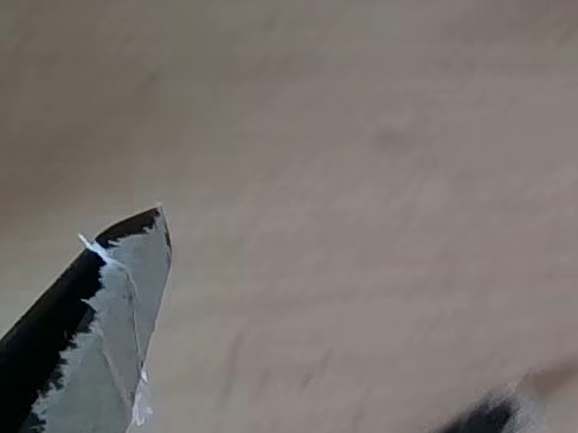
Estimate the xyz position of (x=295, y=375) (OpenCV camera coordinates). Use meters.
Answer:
(0.002, 0.047, 0.226)

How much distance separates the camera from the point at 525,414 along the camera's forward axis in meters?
0.253

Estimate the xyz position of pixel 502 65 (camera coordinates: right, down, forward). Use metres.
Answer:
(0.056, -0.039, 0.196)

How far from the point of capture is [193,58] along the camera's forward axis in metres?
0.182

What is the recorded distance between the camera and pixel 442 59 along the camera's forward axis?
0.632ft

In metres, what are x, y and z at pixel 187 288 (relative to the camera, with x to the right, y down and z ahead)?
(-0.026, 0.019, 0.207)

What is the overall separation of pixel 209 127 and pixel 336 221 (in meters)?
0.042

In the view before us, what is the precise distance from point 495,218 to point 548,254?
0.024 m

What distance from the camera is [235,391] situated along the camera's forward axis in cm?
22.4

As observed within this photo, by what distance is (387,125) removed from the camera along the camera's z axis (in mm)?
197

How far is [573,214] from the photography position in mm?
221

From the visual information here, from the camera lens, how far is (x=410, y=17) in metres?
0.186

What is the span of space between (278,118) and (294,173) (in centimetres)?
1.5

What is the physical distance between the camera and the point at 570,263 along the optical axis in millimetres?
228

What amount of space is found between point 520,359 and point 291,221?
9.4cm

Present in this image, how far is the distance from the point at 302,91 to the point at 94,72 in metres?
0.047

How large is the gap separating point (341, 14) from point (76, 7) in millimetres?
57

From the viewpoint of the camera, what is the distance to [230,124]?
0.621 ft
